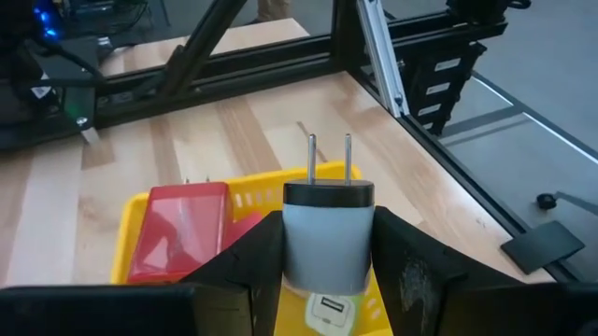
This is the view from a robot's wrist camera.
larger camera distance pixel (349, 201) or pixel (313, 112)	pixel (313, 112)
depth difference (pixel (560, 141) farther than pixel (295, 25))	1012 millimeters
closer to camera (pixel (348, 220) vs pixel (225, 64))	pixel (348, 220)
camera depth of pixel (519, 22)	2435 millimeters
